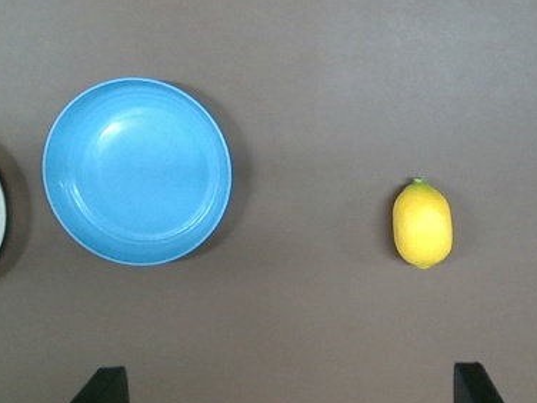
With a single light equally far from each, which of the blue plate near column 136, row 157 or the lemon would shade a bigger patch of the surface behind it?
the blue plate
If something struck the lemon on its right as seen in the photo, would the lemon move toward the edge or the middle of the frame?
the middle
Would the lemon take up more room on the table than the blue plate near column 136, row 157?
no
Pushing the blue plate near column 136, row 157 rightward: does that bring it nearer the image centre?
yes
